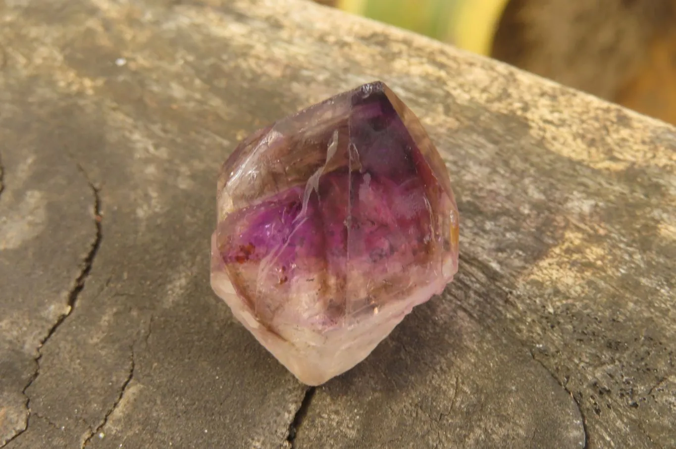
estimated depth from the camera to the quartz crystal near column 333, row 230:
0.09 m.
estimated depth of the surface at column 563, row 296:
0.11 m.
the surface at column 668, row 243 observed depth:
0.11 m.
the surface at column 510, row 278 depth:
0.11 m.
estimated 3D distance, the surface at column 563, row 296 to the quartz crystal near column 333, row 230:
0.04 m.
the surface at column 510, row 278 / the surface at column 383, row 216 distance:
0.03 m.
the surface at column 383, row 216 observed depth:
0.09 m.
